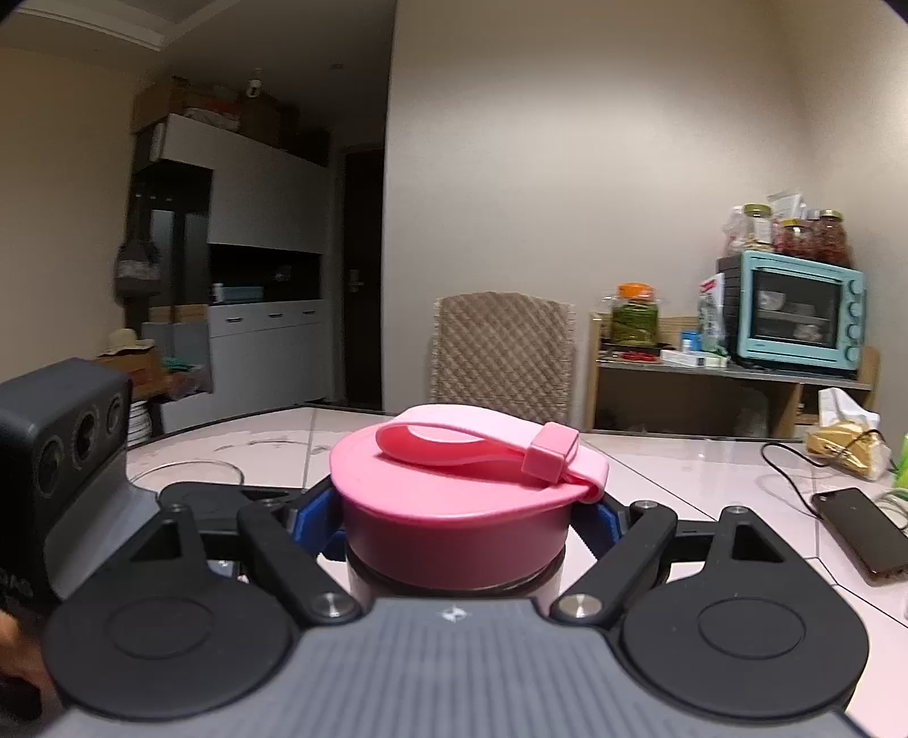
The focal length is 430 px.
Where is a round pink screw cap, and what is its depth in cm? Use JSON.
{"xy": [454, 511], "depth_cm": 10.4}
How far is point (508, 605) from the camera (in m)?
0.054
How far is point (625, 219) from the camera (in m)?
1.200
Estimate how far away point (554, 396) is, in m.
1.218
